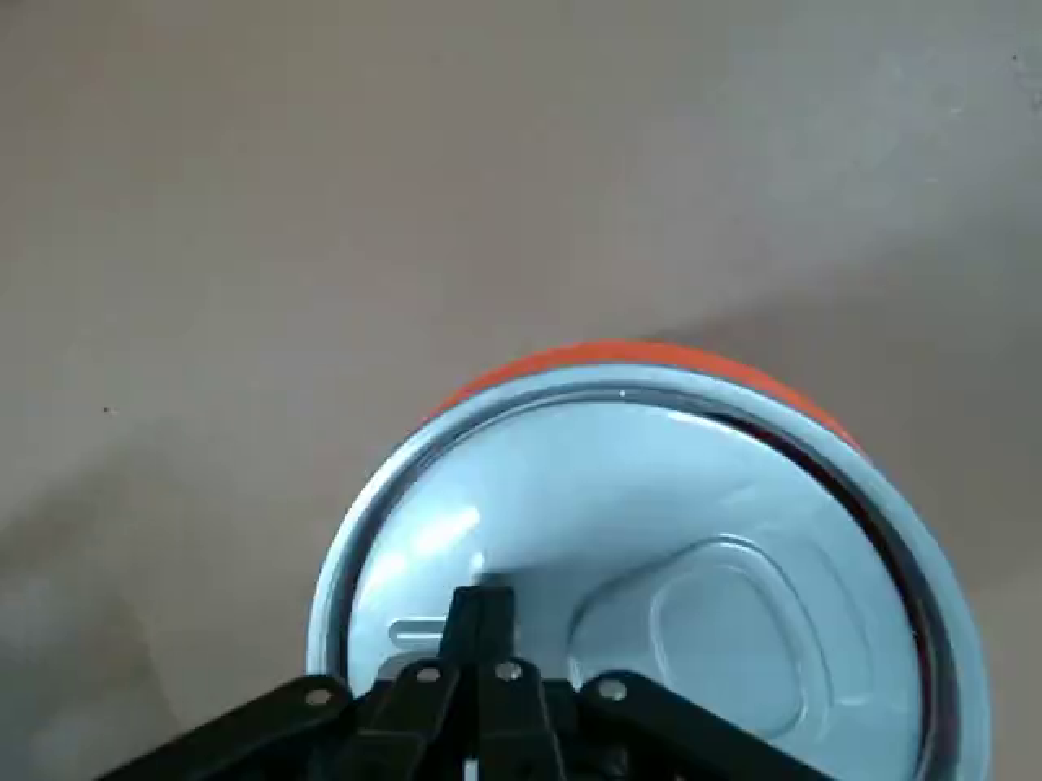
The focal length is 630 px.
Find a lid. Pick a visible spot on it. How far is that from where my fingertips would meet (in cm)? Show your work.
Where the fingertips would meet: pixel (488, 614), depth ≈ 15.6 cm
Lid: pixel (668, 549), depth ≈ 15.0 cm
Ahead = object depth - fingertip depth = 15.0 - 15.6 = -0.6 cm
Right of the fingertips ≈ 4.3 cm
Down from the fingertips ≈ -1.7 cm
Distance = √(ahead² + right² + down²) = √((-0.6)² + 4.3² + (-1.7)²) = 4.7 cm
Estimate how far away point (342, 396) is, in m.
0.390
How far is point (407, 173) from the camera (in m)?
0.377
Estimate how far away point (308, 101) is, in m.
0.386
